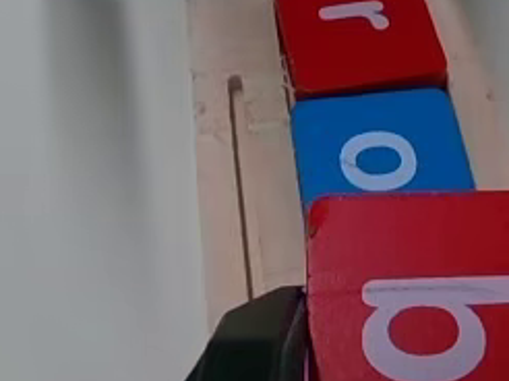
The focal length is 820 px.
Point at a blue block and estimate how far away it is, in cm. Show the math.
Pixel: (377, 141)
Opposite edges: (297, 155), (459, 136)
Apparent span = sqrt((459 - 297)^2 + (155 - 136)^2) = 163 px
True span: about 3.1 cm
Depth = focal length * true span / apparent span = 820 * 3.1 / 163 = 15.6 cm
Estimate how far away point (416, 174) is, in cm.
15.3
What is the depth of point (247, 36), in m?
0.173
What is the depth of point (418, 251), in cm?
9.8
